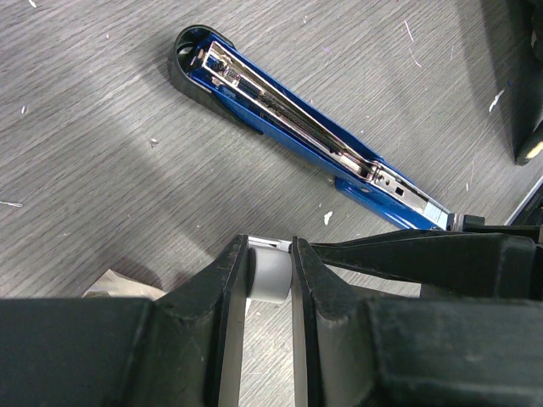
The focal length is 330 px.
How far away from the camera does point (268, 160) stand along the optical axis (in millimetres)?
206

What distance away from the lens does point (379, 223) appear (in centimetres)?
27.4

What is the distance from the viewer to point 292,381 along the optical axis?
0.257 meters

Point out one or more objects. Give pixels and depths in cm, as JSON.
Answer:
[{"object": "grey staples", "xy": [270, 278], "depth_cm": 13.6}]

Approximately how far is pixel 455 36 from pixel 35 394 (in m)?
0.344

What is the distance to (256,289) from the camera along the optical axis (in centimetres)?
13.6

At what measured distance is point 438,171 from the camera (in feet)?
0.997

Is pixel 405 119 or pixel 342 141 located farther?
pixel 405 119

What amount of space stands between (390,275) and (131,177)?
0.432 feet

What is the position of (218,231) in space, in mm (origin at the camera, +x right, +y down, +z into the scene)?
(-32, 15, 197)

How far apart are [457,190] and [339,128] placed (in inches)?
7.70

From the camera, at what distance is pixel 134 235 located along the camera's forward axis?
0.566 ft

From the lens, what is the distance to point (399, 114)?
26.1 centimetres

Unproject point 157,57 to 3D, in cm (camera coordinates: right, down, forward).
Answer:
(-5.6, -7.2, 16.1)

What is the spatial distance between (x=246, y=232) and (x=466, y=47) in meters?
0.256

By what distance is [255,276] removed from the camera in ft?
0.441

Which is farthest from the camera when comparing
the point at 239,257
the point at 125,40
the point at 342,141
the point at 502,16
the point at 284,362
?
the point at 502,16

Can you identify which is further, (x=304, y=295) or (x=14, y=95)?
(x=14, y=95)
